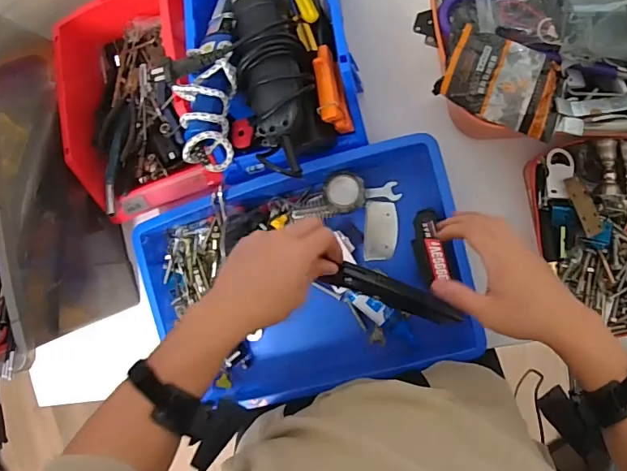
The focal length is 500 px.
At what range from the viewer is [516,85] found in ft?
1.584

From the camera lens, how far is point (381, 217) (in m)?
0.690

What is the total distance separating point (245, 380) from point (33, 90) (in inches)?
21.75

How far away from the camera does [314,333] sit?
70.9cm

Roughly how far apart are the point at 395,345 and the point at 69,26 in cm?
68.4

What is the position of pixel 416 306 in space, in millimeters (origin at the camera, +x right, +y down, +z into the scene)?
(114, 78, 545)

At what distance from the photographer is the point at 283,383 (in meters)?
0.695

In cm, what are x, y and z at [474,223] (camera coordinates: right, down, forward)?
(15.0, -1.4, 45.4)

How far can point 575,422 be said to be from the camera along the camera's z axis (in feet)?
1.285

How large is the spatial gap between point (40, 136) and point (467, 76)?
1.837 ft

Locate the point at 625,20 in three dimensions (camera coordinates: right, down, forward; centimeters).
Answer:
(30.3, -23.7, 40.2)

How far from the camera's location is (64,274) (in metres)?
0.616

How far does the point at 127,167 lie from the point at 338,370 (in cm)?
42.9

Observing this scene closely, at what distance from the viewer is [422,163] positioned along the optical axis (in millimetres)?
623

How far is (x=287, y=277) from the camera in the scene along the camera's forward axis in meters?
0.424

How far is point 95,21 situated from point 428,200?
556 millimetres

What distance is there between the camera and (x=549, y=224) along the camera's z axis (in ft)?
1.928

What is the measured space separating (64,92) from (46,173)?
5.22 inches
